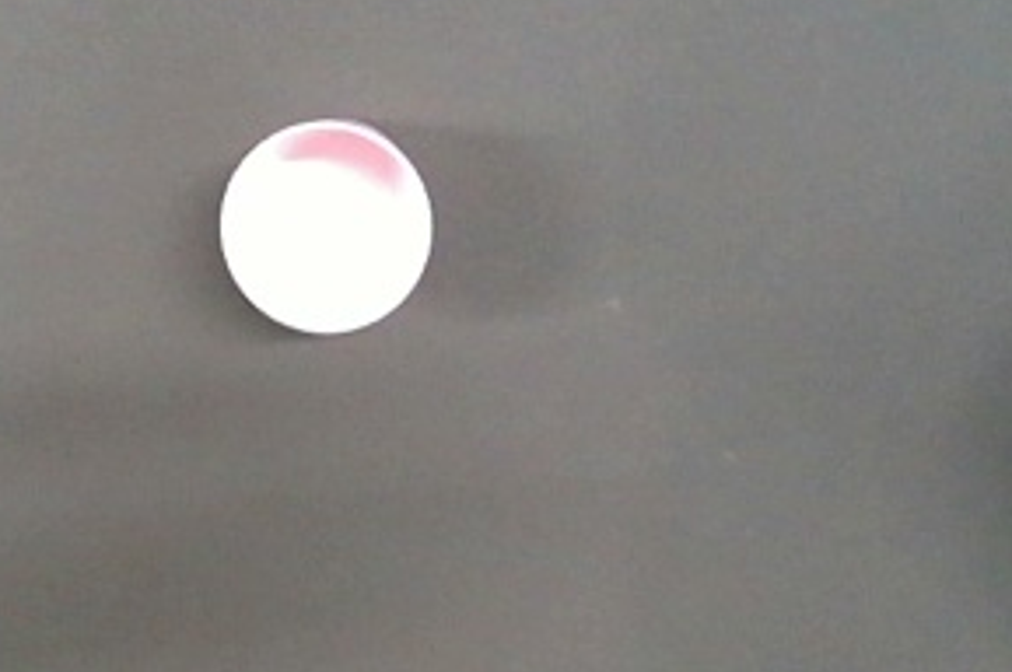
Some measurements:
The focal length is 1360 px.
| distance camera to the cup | 21.6 inches |
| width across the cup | 3.3 inches |
